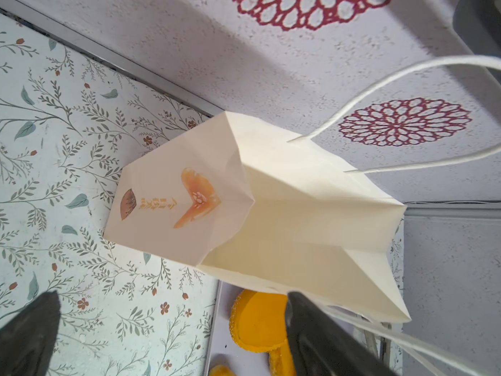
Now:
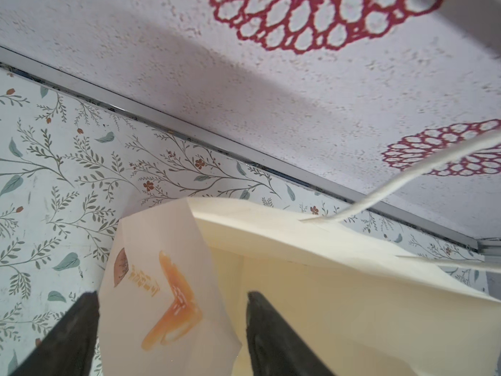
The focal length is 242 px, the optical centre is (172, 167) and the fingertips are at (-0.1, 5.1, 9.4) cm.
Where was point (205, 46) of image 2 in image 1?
[208, 15]
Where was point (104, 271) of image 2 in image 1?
[110, 211]
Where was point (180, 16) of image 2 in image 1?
out of view
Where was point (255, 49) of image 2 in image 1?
[250, 23]
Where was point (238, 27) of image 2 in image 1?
[239, 2]
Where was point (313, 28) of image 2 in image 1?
[298, 9]
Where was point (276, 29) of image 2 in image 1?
[269, 7]
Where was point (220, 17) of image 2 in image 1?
out of view
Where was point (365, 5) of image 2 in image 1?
out of view
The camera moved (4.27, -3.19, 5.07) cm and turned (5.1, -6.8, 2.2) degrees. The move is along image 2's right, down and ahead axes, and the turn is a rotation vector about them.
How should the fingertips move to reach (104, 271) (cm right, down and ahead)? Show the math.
In image 1: (110, 211)
Lens distortion: small, but non-square pixels can throw off triangulation
Estimated depth ≈ 32.3 cm
Right of the camera ≈ -9.0 cm
Down from the camera ≈ 13.0 cm
Offset = (right, down, depth) - fingertips = (-9.0, 13.0, 32.3) - (-0.1, 5.1, 9.4) = (-8.9, 7.9, 22.9) cm
Between the fingers? no
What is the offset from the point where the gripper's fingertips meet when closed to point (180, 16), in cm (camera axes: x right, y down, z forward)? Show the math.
In image 1: out of view, so can't triangulate
Estimated depth ≈ 25.4 cm
Right of the camera ≈ 0.9 cm
Down from the camera ≈ -14.9 cm
Offset = (right, down, depth) - fingertips = (0.9, -14.9, 25.4) - (-0.1, 5.1, 9.4) = (1.0, -20.0, 16.0) cm
Between the fingers? no
